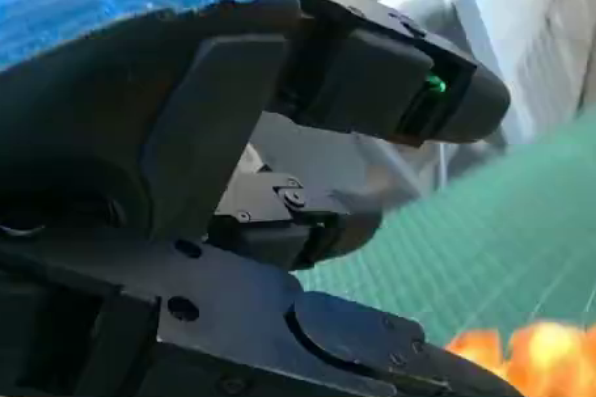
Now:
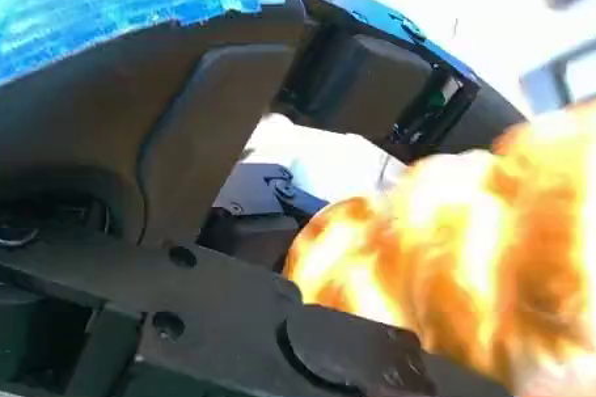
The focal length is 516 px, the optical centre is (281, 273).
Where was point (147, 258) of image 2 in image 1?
on the gripper
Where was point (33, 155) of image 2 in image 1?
on the gripper
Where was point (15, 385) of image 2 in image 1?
on the gripper
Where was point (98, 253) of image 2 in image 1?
on the gripper
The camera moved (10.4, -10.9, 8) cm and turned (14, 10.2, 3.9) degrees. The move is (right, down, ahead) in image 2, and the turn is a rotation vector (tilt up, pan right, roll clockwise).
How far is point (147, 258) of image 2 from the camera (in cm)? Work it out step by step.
Match in image 1: it moves with the camera, so can't triangulate
Depth by eye ≈ 6.6 cm
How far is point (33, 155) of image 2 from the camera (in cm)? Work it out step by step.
Match in image 1: it moves with the camera, so can't triangulate
Depth by eye ≈ 5.7 cm
